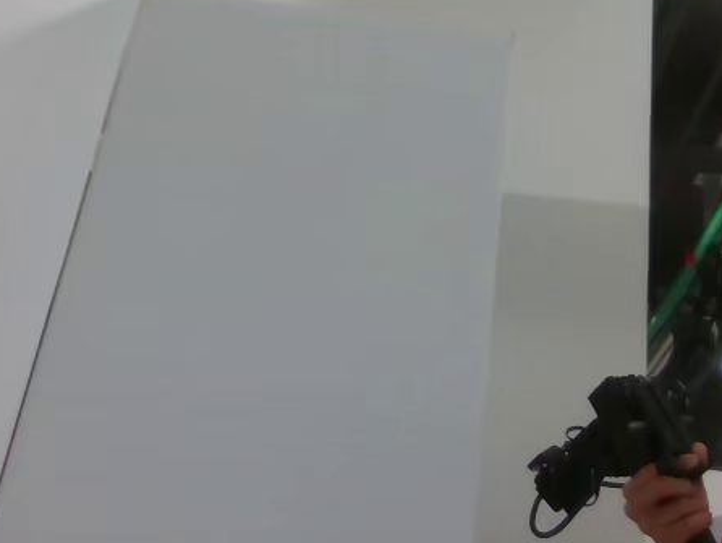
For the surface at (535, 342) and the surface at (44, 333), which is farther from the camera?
The surface at (535, 342)

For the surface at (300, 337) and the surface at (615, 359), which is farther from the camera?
The surface at (615, 359)

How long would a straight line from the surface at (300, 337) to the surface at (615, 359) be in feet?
About 3.9 ft

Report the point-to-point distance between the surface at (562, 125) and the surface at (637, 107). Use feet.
About 0.5 ft

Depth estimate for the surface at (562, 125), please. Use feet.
About 6.9 ft

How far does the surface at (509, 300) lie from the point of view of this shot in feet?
About 6.4 ft

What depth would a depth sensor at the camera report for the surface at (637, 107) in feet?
About 6.9 ft

